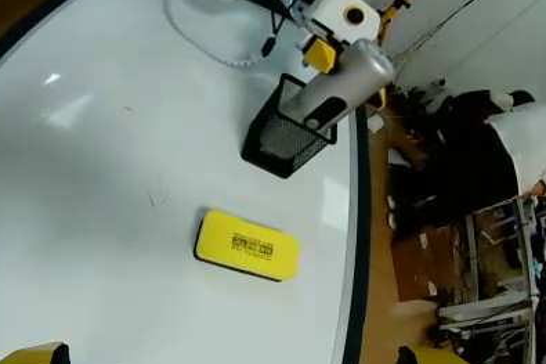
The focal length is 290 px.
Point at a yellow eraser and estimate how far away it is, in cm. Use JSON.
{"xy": [234, 244], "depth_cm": 29.5}
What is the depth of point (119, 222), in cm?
28.2
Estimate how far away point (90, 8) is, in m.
0.361
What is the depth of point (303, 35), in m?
0.537
